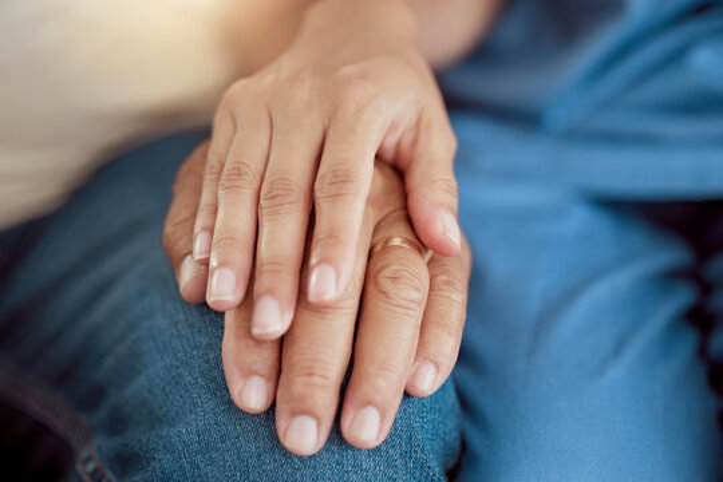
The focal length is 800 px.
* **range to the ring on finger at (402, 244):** 11 in
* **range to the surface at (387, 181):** 12 in
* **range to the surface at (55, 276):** 15 in
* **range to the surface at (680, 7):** 14 in
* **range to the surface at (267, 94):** 12 in
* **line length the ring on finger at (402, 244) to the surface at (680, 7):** 7 in
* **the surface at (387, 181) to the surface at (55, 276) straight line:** 7 in
